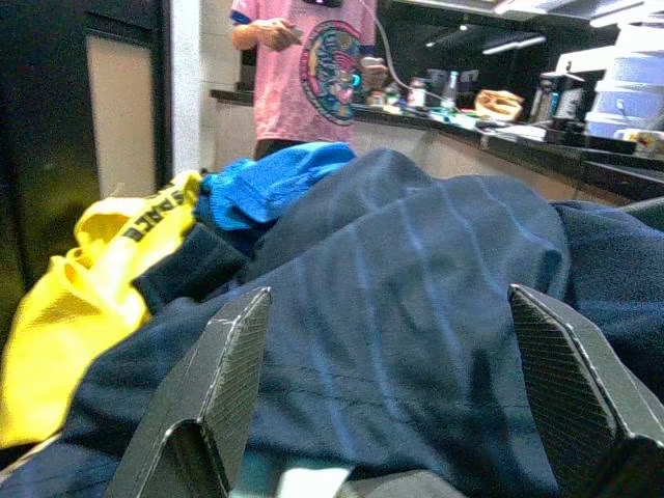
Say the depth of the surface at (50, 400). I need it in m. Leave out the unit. 0.207
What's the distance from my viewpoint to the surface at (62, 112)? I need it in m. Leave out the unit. 0.297
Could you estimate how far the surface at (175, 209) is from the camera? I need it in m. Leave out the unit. 0.352
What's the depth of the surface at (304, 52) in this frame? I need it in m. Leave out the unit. 1.334
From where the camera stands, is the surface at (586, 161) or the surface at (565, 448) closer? surface at (565, 448)
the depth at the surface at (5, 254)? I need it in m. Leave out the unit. 0.243
